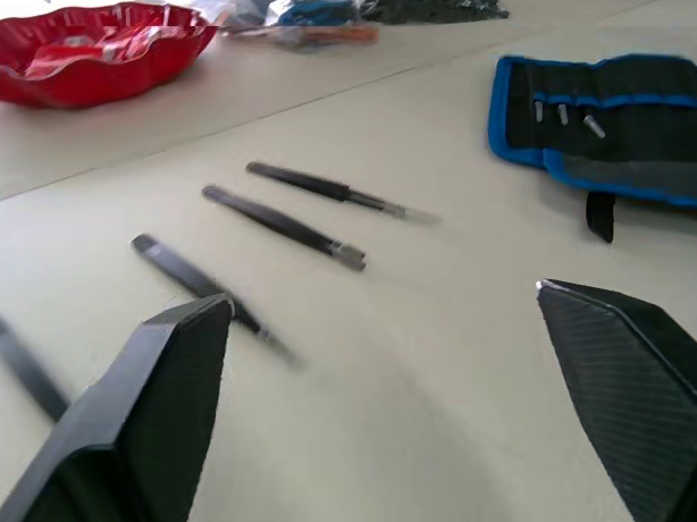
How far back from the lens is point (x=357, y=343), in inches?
6.9 in
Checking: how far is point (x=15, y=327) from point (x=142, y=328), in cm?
15.3 cm
